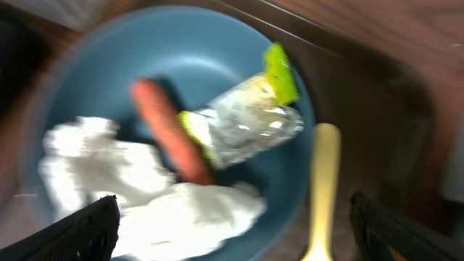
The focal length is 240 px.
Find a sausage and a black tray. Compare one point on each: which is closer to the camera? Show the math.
Sausage: pixel (156, 109), depth ≈ 19.2 cm
Black tray: pixel (371, 98), depth ≈ 22.2 cm
Compare the depths: 19.2 < 22.2
Closer: sausage
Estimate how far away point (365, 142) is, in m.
0.212
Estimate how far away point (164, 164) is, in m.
0.202
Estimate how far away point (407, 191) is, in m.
0.201
